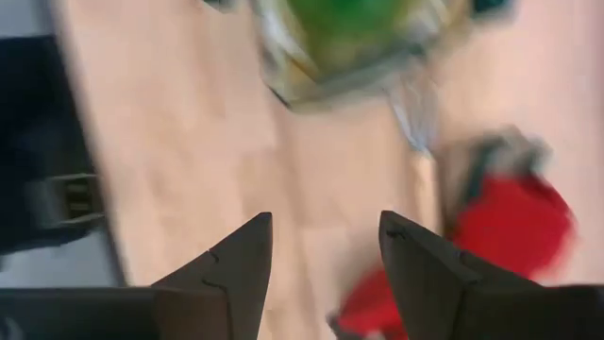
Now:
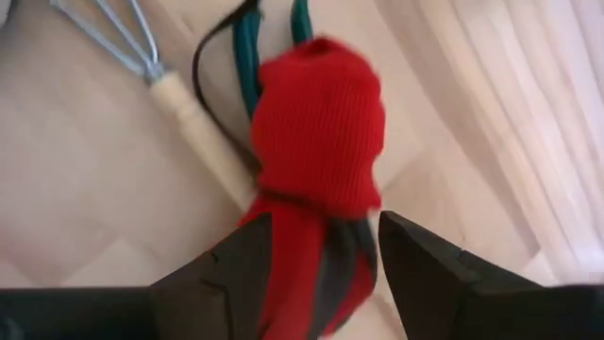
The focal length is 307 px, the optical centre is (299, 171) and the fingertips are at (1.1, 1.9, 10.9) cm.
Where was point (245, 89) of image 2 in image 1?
[469, 186]
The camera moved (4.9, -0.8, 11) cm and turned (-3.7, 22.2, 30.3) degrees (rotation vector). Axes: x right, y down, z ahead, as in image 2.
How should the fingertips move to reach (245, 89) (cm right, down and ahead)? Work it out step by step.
Same point in image 1: (469, 186)
Lens distortion: small
Corrected for the turn = (469, 186) rotated by (3.7, -22.2, -30.3) degrees = (322, 117)
Parallax in x = 322 − 245 = 77 px
Pixels from centre = 322 − 299 = 23 px
Depth = (focal length × move right − pixels from centre × move ahead) ÷ parallax = (307 × 4.9 − 23 × 11) ÷ 77 = (1504.3 − 253) ÷ 77 = 1251.3 ÷ 77 = 16.3 cm
Right of the camera = (x − centre x) × depth ÷ focal length = (245 − 299) × 16.3 ÷ 307 = -2.9 cm
Down from the camera = (y − centre y) × depth ÷ focal length = (89 − 171) × 16.3 ÷ 307 = -4.4 cm
Offset = (right, down, depth) − fingertips = (-2.9, -4.4, 16.3) − (1.1, 1.9, 10.9) = (-4.0, -6.3, 5.4) cm
Would the fingertips close on that exact spot? no
